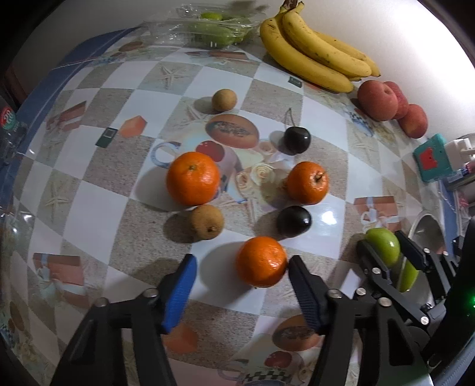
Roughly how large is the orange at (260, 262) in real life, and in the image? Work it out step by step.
Actual span: about 3.5 cm
Endpoints: (250, 284), (273, 238)
Apparent span = sqrt((273 - 250)^2 + (284 - 238)^2) = 51 px
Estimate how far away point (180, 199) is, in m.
0.12
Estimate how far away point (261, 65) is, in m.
0.20
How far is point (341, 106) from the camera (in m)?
0.20
